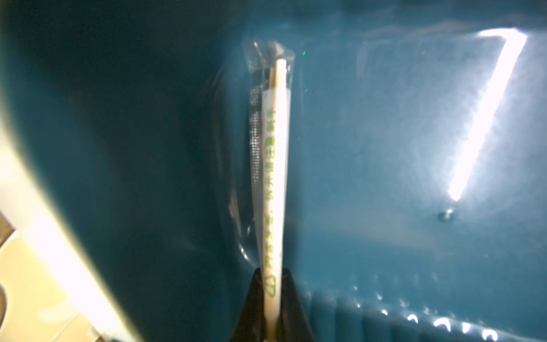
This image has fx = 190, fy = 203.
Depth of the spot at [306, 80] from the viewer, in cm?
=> 7.7
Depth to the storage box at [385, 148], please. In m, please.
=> 0.079
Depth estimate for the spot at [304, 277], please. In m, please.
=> 0.125
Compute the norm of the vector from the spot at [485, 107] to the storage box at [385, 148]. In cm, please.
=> 3.2
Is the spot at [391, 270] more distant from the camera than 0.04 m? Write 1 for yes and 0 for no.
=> 1
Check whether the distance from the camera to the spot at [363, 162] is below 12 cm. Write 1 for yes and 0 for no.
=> 1
